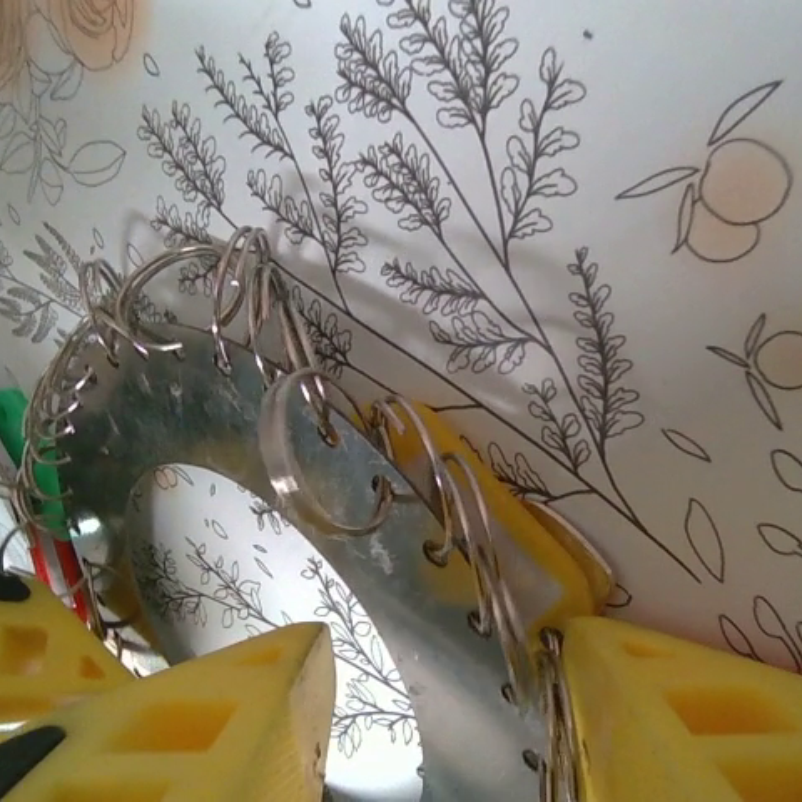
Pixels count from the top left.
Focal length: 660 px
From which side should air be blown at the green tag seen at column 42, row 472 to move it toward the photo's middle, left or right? left
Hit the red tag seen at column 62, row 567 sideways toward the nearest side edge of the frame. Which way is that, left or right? left
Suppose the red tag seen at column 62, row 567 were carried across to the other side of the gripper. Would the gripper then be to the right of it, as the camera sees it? no
